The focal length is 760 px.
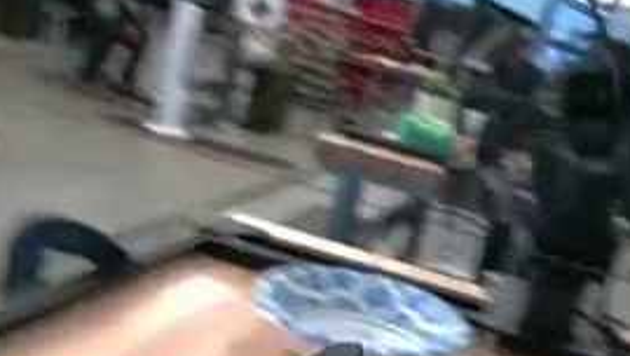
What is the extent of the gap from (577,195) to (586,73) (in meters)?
0.114

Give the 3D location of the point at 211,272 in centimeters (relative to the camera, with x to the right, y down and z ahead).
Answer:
(-9.6, 9.3, 77.1)

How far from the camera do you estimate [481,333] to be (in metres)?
0.749

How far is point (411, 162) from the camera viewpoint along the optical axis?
183.7cm

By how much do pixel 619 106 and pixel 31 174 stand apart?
387.9 cm

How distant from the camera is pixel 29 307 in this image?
58.9 centimetres

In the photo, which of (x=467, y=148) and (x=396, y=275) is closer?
(x=396, y=275)

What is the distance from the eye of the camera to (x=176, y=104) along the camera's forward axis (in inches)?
214.58

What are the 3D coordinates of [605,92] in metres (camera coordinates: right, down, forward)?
(0.264, -0.080, 0.667)

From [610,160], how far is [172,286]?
0.416 meters

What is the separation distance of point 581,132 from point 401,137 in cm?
147.1

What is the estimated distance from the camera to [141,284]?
708 mm

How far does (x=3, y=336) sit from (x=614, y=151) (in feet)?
1.687

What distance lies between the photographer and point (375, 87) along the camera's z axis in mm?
5294

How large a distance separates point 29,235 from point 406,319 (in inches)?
12.88

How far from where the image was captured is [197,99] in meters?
5.604

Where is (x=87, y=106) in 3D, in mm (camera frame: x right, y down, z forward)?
(-1535, -480, 5823)

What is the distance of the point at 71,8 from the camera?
18.515 feet

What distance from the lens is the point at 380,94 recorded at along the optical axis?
5287 millimetres
